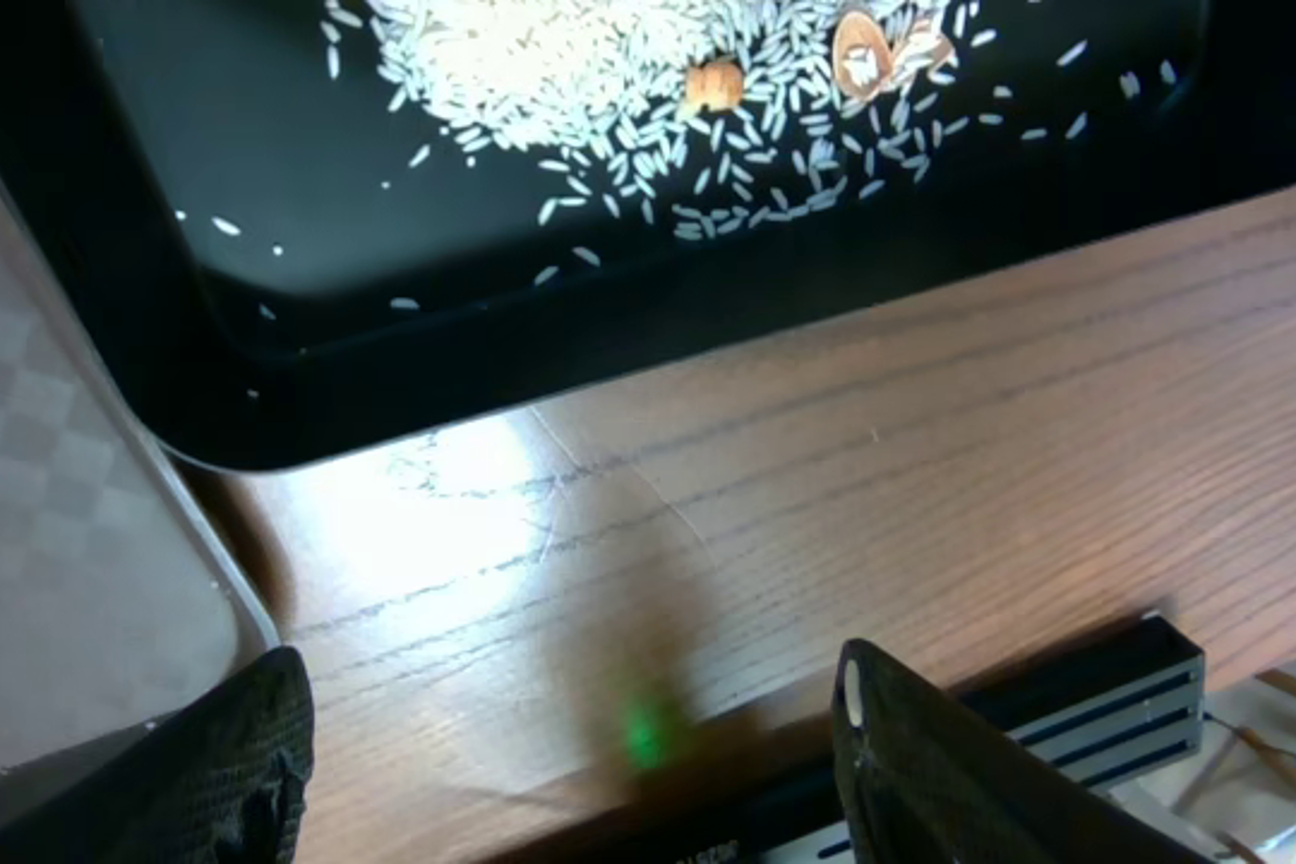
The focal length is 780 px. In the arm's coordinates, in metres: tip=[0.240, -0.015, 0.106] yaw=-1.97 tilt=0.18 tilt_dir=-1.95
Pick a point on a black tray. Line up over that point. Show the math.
Black tray: pixel (145, 109)
Where the gripper would land: (479, 375)
Offset right in the picture ≈ -0.068 m
Offset up in the picture ≈ 0.064 m
Picture right, in the arm's axes = (cos(yaw), sin(yaw)) = (cos(-1.97), sin(-1.97)) = (-0.389, -0.921)
Picture up, in the arm's axes = (-sin(yaw), cos(yaw)) = (0.921, -0.389)
Move = offset right × picture right + offset up × picture up = -0.068 × (-0.389, -0.921) + 0.064 × (0.921, -0.389) = (0.085, 0.038) m
New position = tip + move = (0.240, -0.015) + (0.085, 0.038) = (0.325, 0.023) m
Length of the move = √(0.085² + 0.038²) = 0.093 m
Lined up before the move (within 0.02 m)? 0.093 ≥ 0.02, so no
